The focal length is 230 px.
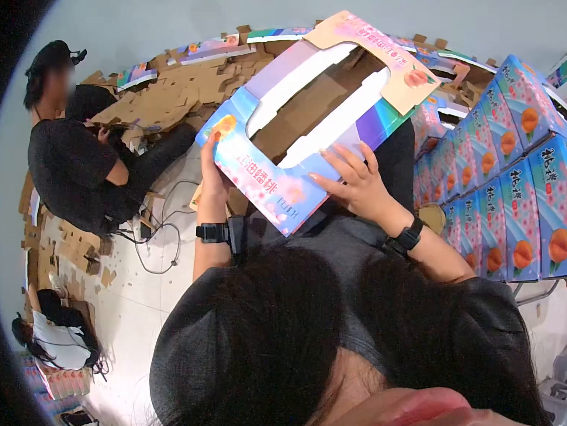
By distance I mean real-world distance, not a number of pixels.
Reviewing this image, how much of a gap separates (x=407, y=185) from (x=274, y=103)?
0.32 m

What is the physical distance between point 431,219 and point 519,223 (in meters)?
0.22

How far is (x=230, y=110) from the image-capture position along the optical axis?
0.36 meters

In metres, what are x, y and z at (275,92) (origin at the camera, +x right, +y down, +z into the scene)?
(-0.022, -0.202, 0.345)

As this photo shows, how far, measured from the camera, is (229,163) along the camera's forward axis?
367 millimetres

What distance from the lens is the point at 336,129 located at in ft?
1.08

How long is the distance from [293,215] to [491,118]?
0.55m

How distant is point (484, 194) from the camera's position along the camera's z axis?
0.38 m

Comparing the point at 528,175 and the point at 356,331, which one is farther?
the point at 528,175

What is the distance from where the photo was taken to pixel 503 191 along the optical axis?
310 mm

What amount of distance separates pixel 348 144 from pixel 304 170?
8.0cm

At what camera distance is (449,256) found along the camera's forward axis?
300 millimetres

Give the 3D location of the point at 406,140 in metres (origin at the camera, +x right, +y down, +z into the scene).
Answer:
(0.261, -0.160, 0.419)

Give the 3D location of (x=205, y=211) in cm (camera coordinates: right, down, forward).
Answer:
(-14.2, -0.3, 39.2)

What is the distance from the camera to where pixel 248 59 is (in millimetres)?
1227

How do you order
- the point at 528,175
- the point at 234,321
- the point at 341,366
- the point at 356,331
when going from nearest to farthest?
1. the point at 341,366
2. the point at 356,331
3. the point at 234,321
4. the point at 528,175

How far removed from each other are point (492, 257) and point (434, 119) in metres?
0.62

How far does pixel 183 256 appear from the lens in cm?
97.3

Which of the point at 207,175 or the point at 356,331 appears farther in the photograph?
the point at 207,175

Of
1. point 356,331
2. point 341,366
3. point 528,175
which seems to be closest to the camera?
point 341,366

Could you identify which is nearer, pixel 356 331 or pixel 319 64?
pixel 356 331

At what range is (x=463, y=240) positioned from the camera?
0.47m

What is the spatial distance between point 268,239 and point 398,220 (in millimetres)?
239
